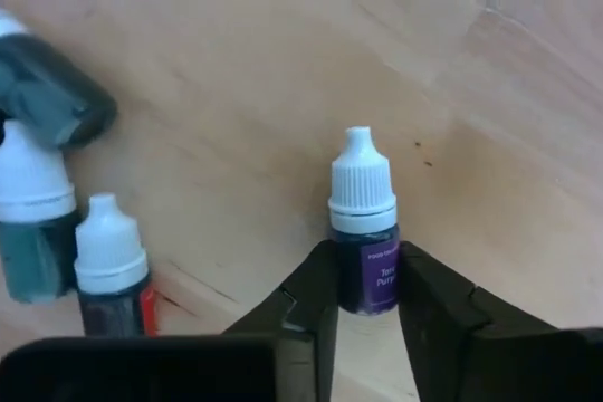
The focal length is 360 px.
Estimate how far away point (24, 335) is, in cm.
12.1
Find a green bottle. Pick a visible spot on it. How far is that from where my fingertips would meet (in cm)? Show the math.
Where the fingertips would meet: at (373, 259), depth ≈ 10.9 cm
Green bottle: at (36, 85), depth ≈ 8.2 cm
Ahead = object depth - fingertip depth = 8.2 - 10.9 = -2.7 cm
Right of the fingertips ≈ -8.0 cm
Down from the fingertips ≈ -4.4 cm
Straight-line distance = sqrt(ahead^2 + right^2 + down^2) = sqrt((-2.7)^2 + (-8.0)^2 + (-4.4)^2) = 9.5 cm
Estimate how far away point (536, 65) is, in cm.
9.2
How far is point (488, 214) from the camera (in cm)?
10.5
